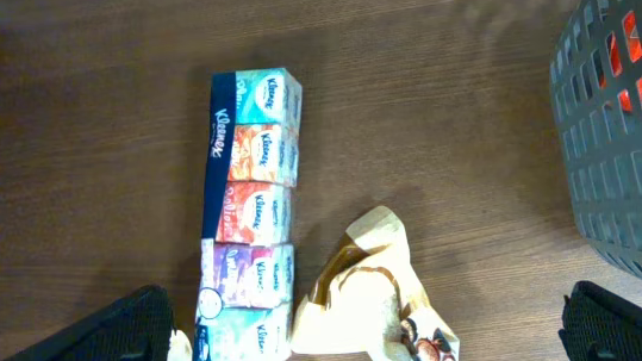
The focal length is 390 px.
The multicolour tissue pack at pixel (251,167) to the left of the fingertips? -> Yes
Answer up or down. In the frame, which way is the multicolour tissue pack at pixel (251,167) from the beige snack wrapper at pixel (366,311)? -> Up
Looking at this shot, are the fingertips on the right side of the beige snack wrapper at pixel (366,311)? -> Yes
